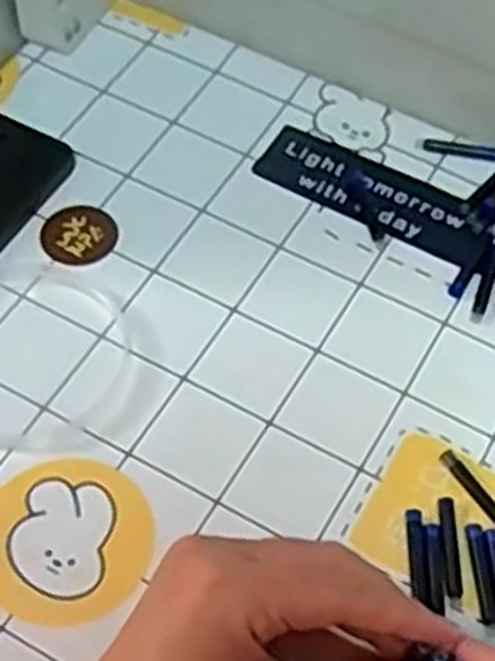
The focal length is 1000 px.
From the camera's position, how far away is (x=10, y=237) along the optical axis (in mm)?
532

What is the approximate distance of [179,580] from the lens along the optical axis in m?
0.342

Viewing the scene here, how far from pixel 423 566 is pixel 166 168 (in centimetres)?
26.9

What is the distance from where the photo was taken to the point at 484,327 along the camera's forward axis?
51.5cm

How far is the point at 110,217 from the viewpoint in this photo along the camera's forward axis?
0.552 metres

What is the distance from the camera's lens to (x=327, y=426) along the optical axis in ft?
1.568

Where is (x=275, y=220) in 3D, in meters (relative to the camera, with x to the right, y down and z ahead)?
(0.015, -0.059, 0.554)

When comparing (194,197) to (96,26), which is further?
(96,26)

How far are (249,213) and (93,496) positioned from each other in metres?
0.189

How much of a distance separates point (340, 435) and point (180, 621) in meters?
0.163

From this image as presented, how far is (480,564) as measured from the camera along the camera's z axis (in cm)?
43.4

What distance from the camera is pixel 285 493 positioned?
0.456 metres

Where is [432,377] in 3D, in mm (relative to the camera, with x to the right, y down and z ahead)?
(92, 24, 496)

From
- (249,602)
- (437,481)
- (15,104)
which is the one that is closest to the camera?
(249,602)

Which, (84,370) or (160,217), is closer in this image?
(84,370)

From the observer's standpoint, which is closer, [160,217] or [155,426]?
[155,426]

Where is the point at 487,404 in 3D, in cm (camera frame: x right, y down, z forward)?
(11.7, 3.7, 48.9)

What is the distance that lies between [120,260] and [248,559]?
228 millimetres

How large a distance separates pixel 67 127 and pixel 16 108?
0.110ft

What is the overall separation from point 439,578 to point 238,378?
0.447ft

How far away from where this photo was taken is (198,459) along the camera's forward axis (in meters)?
0.464

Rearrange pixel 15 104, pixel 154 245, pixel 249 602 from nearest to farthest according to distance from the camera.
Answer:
1. pixel 249 602
2. pixel 154 245
3. pixel 15 104

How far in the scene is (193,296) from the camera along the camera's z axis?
1.705ft
